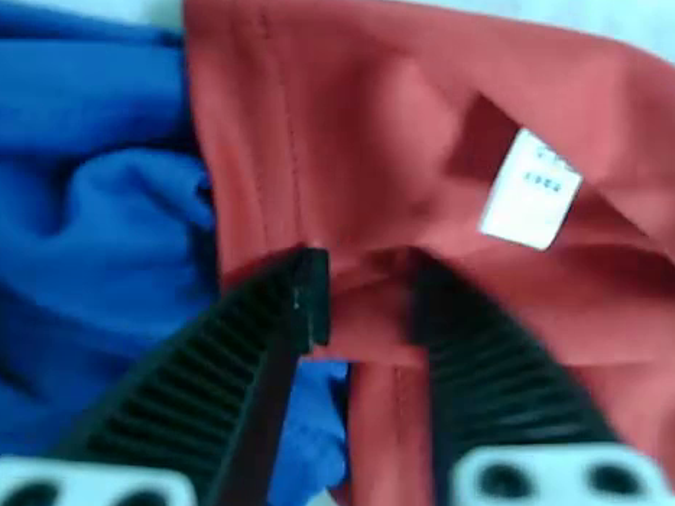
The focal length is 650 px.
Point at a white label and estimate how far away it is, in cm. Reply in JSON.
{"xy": [532, 188], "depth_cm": 12.2}
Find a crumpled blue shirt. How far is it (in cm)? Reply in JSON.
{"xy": [29, 266], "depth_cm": 11.3}
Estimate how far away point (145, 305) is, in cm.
12.4
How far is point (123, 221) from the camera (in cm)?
11.4
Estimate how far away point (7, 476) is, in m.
0.072
